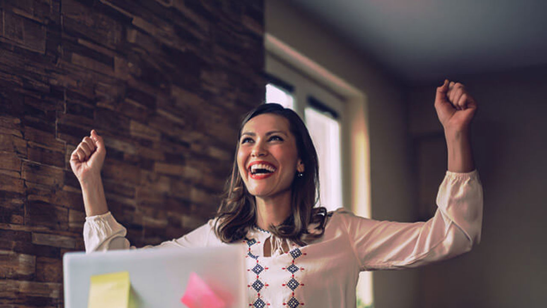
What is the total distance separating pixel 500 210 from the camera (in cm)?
603

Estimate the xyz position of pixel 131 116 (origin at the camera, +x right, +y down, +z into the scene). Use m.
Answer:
(-0.52, -0.14, 2.29)

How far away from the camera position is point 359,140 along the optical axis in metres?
5.06

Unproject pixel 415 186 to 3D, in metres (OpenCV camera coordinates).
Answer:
(1.46, 0.33, 6.35)

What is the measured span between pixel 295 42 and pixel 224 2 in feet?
3.31

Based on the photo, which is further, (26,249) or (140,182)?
(140,182)

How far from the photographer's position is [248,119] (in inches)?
74.4

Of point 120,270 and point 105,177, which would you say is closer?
point 120,270

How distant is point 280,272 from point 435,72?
4398mm

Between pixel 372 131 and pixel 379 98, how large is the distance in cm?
44

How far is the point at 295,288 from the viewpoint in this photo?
1.61 metres

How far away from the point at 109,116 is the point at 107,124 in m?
0.03

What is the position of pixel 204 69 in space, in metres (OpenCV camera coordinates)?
(-0.32, -0.38, 2.82)

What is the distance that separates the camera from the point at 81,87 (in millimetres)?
2035

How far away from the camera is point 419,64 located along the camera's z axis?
5402mm

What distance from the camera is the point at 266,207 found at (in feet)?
5.86

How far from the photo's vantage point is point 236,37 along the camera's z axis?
3.13 meters

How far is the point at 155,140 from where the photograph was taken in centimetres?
243

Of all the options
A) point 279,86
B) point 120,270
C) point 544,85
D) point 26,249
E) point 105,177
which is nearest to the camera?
point 120,270

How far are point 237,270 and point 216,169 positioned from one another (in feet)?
5.95

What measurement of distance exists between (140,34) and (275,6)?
4.98 ft

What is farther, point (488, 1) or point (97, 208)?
point (488, 1)

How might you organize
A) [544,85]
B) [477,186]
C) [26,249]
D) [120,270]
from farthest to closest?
[544,85]
[26,249]
[477,186]
[120,270]
